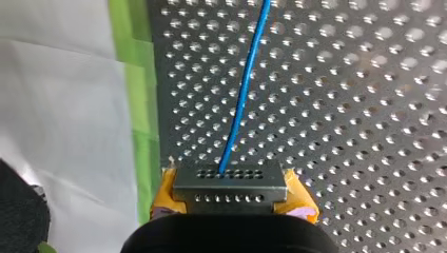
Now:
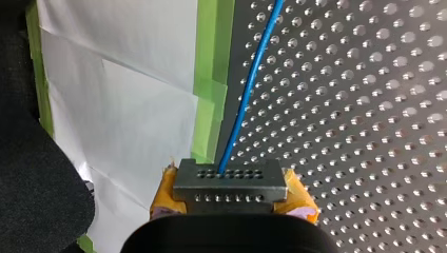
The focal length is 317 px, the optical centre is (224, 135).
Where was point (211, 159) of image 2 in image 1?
[155, 134]
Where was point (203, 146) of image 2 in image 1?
[143, 119]
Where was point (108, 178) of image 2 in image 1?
[55, 178]
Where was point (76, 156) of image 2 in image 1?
[15, 160]
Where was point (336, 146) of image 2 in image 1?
[284, 89]
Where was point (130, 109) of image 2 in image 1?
[55, 94]
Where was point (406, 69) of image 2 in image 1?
out of view
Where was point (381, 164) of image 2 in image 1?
[335, 101]
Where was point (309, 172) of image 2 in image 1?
[260, 126]
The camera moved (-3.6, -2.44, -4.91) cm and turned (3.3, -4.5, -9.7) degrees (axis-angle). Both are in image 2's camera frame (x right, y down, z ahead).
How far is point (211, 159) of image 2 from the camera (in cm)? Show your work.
In image 1: (155, 134)
Lens distortion: small
Without the rotation = (155, 134) rotated by (-3.3, 4.5, 9.7) degrees = (180, 143)
Disparity in x = 180 - 211 = -31 px
Pixels from centre = 180 - 224 = -44 px
Depth = (focal length * move right - pixels from centre * move ahead) / disparity = (317 * (-3.6) - (-44) * (-4.91)) / (-31) = (-1141.2 - 216.04) / (-31) = -1357.24 / (-31) = 43.8 cm
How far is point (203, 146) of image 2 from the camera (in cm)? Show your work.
In image 1: (143, 119)
Lens distortion: small
Without the rotation = (143, 119) rotated by (-3.3, 4.5, 9.7) degrees = (171, 126)
Disparity in x = 171 - 203 = -32 px
Pixels from centre = 171 - 224 = -53 px
Depth = (focal length * move right - pixels from centre * move ahead) / disparity = (317 * (-3.6) - (-53) * (-4.91)) / (-32) = (-1141.2 - 260.23) / (-32) = -1401.43 / (-32) = 43.8 cm
